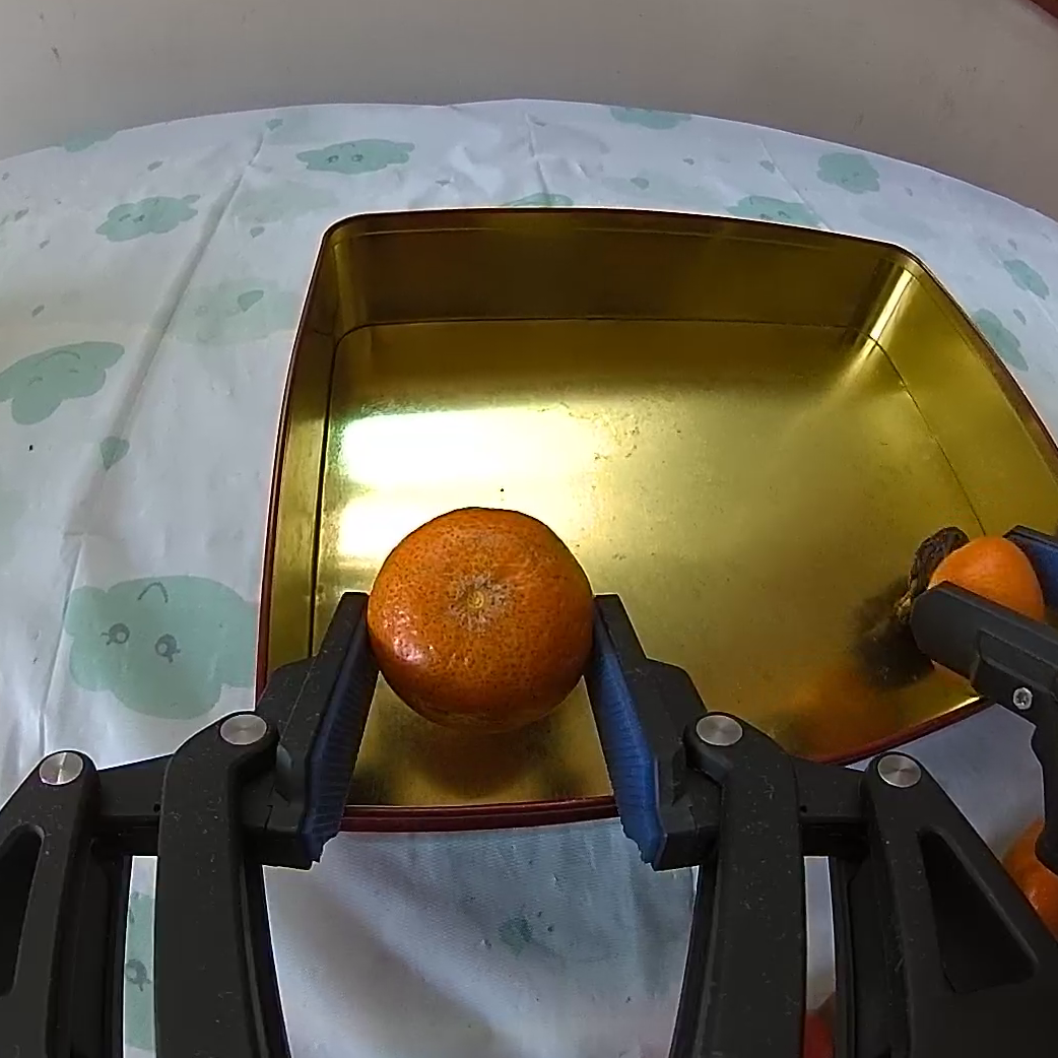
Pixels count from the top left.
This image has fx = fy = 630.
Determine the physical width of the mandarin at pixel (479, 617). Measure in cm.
3.9 centimetres.
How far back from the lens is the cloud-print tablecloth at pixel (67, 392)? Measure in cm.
20.9 centimetres.
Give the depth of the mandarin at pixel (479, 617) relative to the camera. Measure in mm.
99 millimetres.
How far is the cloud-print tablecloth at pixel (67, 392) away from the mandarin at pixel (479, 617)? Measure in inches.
8.0 inches.
